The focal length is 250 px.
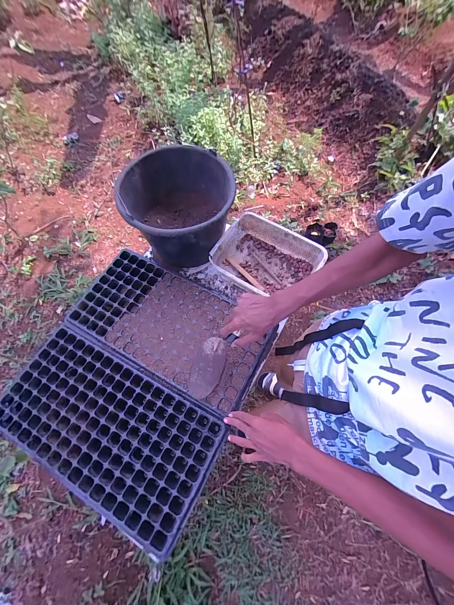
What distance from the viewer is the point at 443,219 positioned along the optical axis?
26.2 centimetres

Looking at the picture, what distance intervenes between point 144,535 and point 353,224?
1.889m

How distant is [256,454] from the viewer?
49.2cm

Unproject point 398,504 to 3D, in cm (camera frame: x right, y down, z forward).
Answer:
(21.9, 25.7, 31.8)

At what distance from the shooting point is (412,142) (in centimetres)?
165.7

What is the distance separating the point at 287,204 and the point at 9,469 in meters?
2.137

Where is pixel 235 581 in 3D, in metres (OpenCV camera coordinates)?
(0.035, 1.147, 1.026)

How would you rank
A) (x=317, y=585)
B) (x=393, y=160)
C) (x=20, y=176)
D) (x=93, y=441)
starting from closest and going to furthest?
(x=93, y=441)
(x=317, y=585)
(x=393, y=160)
(x=20, y=176)

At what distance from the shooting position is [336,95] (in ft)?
6.940

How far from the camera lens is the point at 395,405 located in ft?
0.859

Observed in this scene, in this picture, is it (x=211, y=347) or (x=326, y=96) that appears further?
(x=326, y=96)

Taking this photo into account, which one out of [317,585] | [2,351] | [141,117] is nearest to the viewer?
[317,585]

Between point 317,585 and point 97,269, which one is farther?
point 97,269

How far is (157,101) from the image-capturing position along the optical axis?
2056mm

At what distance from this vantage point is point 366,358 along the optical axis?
1.168 feet

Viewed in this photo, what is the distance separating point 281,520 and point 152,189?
4.751 feet

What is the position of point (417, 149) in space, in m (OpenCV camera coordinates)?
(1.322, -1.057, 1.729)

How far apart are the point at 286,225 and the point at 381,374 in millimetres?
1385

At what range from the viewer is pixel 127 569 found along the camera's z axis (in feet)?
3.369

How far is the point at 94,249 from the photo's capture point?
1.737 meters

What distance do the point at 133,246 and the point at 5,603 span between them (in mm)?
1845

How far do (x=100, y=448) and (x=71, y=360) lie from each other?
23.0 centimetres

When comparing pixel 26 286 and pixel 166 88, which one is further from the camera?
pixel 166 88
